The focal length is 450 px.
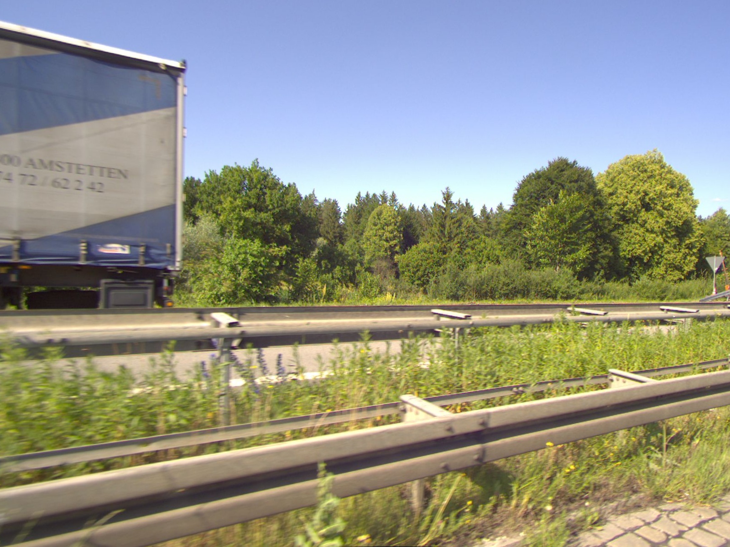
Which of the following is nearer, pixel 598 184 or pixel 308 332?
pixel 308 332

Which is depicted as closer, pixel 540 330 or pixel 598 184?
pixel 540 330

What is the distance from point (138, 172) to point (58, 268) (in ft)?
5.35

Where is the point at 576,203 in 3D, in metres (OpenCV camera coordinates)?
(13.39, -4.22, 27.64)

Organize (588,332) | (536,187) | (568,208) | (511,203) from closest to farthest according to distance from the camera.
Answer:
(588,332), (568,208), (536,187), (511,203)

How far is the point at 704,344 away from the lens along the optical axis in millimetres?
4769

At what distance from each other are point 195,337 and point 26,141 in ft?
15.8

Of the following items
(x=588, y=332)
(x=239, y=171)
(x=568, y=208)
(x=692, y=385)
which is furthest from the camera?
(x=568, y=208)

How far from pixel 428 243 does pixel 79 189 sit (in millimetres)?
59648

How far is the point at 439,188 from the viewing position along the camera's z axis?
6831 cm

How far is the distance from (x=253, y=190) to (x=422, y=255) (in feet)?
190

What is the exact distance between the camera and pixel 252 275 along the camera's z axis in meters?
7.74

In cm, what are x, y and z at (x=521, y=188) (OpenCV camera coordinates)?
(2287, -1198, 6426)

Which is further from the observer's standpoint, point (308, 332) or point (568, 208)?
point (568, 208)

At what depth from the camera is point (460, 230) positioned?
6660 centimetres

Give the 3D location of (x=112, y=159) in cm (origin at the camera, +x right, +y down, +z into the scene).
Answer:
(-353, -154, 659)

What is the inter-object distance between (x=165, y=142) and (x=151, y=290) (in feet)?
8.40

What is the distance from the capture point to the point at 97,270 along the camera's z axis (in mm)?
6942

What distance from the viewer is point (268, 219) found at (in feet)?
24.6

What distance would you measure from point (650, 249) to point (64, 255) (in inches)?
3049

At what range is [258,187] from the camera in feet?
24.4

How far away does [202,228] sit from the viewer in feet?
23.2

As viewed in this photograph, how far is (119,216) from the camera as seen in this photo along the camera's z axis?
6584 millimetres
